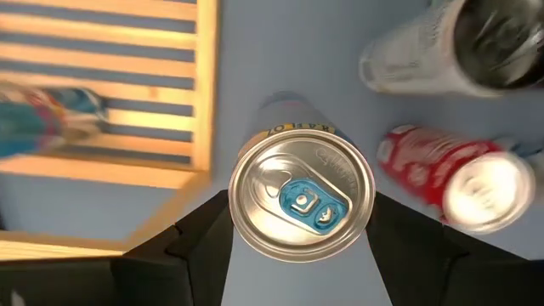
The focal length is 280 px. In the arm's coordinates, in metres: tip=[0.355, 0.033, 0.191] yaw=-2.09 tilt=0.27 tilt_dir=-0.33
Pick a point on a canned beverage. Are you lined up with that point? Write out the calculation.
Canned beverage: pixel (303, 190)
Going straight down, the gripper lands at: (299, 203)
Offset right in the picture ≈ 0.000 m
Offset up in the picture ≈ 0.007 m
Picture right, in the arm's axes = (cos(yaw), sin(yaw)) = (cos(-2.09), sin(-2.09)) = (-0.496, -0.868)
Picture up, in the arm's axes = (-sin(yaw), cos(yaw)) = (0.868, -0.496)
Move = offset right × picture right + offset up × picture up = 0.000 × (-0.496, -0.868) + 0.007 × (0.868, -0.496) = (0.006, -0.003) m
Target = tip + move = (0.355, 0.033) + (0.006, -0.003) = (0.361, 0.030) m
Length of the move = √(0.006² + (-0.003)²) = 0.007 m
Lined up (within 0.02 m)? 0.007 < 0.02, so yes
